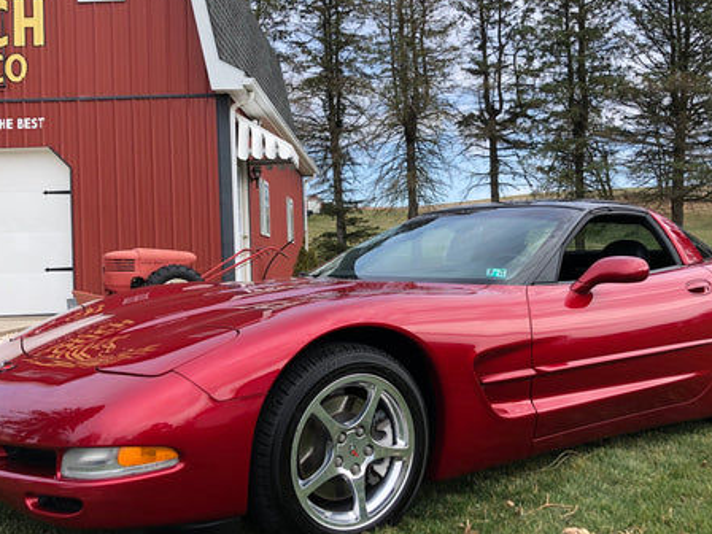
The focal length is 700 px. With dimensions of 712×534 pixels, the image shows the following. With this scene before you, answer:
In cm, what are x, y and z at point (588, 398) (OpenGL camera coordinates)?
(96, -54, -285)

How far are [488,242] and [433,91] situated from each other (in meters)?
23.3

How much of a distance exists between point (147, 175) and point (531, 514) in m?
8.24

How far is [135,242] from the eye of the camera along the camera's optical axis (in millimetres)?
9671

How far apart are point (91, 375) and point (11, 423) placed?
0.27 metres

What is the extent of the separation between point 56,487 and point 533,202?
2.47 m

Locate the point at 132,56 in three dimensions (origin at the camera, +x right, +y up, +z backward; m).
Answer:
(-3.00, 2.84, -9.64)

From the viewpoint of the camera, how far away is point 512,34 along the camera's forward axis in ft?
90.2

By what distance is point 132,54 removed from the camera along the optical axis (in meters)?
9.64

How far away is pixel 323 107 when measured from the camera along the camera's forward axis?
92.7 feet

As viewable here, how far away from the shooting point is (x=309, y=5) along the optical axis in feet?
92.2

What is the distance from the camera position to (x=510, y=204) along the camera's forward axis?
3651mm

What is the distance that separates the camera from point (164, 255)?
7506 mm

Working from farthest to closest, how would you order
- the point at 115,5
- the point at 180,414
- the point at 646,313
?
1. the point at 115,5
2. the point at 646,313
3. the point at 180,414

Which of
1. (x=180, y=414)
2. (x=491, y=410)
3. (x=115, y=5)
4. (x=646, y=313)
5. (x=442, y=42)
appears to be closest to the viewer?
(x=180, y=414)

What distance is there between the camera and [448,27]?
85.0 ft

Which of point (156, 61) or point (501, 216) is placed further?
point (156, 61)

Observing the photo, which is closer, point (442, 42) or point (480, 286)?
point (480, 286)

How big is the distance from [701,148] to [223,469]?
79.4 ft

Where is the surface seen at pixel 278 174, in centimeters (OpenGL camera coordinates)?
(-160, 194, -1477)

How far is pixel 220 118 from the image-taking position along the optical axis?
953cm

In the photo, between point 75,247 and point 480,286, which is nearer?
point 480,286

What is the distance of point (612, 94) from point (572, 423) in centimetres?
2346
